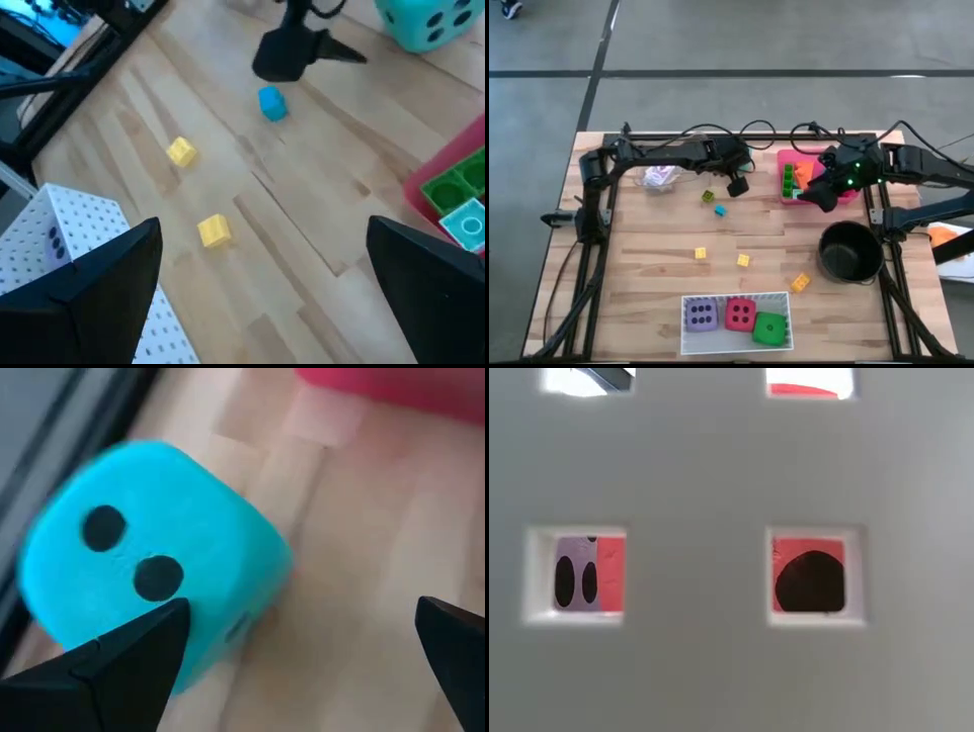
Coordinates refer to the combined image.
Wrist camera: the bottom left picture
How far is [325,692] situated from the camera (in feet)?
0.523

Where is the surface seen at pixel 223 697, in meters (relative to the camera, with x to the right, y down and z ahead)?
(-0.009, 0.077, 0.171)

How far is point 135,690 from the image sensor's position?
7.6cm

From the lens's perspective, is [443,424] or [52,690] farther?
[443,424]

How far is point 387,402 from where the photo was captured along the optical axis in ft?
0.596

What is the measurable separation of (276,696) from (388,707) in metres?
0.055

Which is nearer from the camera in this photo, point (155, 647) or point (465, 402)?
point (155, 647)

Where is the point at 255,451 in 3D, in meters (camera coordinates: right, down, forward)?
(0.009, -0.058, 0.195)

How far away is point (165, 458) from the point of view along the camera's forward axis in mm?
118

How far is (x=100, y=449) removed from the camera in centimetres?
21.5

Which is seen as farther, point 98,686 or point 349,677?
point 349,677

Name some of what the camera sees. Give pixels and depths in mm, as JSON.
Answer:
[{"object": "teal die", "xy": [141, 596], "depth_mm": 109}]

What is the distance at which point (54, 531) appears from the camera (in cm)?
12.1

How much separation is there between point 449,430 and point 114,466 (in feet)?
0.561

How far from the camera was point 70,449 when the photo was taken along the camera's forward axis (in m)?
0.217

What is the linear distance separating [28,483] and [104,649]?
19.2 centimetres

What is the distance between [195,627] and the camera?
0.356 ft

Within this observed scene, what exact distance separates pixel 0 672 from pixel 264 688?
15.6cm
